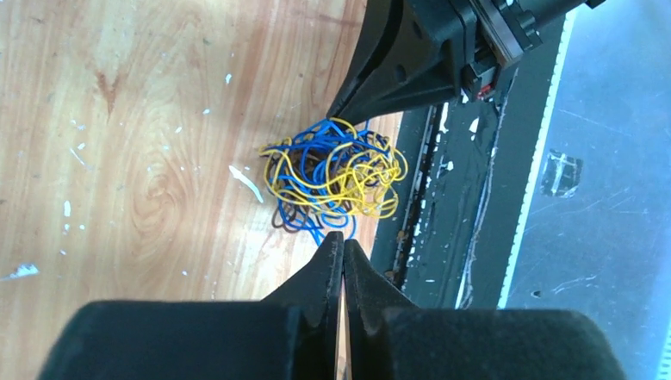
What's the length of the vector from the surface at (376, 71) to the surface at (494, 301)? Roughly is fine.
283 mm.
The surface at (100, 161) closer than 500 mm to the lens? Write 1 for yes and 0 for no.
1
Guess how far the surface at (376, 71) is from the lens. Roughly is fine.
185 mm.
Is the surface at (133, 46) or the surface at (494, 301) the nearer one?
The surface at (133, 46).
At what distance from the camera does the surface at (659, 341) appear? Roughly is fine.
499 mm.
